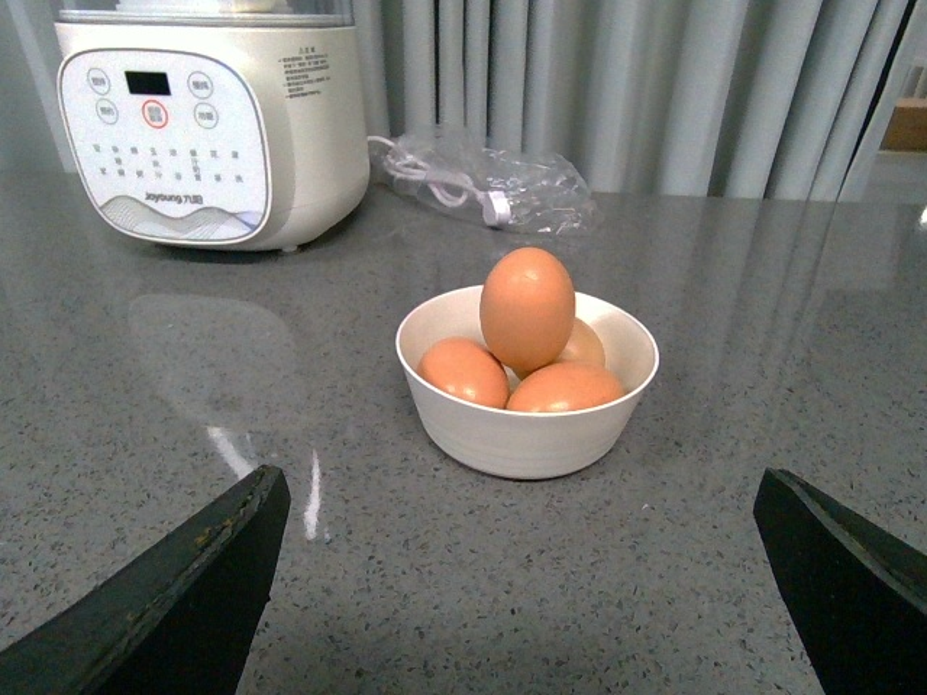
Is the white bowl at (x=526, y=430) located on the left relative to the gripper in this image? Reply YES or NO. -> NO
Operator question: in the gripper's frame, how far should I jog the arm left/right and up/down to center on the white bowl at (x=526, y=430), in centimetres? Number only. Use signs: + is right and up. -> (1.6, -6.7)
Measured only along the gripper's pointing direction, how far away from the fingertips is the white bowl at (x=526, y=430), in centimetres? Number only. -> 10.3
